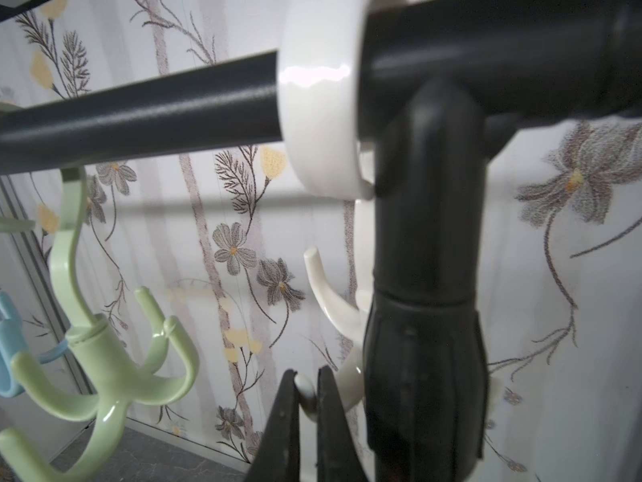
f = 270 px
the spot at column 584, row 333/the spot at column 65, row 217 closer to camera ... spot at column 65, row 217
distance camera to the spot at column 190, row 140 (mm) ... 83
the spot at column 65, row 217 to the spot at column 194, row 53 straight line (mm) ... 391
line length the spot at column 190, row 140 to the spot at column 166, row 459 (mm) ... 881
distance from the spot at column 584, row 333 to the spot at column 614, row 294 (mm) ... 59
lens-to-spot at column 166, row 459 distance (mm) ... 676
